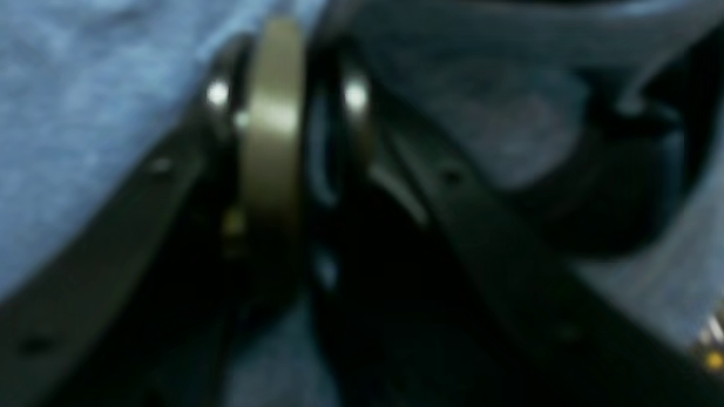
Please tell me the depth of point (523, 339) as seen from the camera. Report lengths in centimetres. Answer: approximately 6 cm
How far from the camera would you say point (637, 347) is? Report lengths in centimetres. Answer: approximately 6 cm
What's the distance from my viewpoint to point (602, 339)? Report lengths in centimetres. Answer: approximately 6 cm
What distance is there between point (602, 339) and point (528, 284)? Report lengths in centimetres. Answer: approximately 1 cm
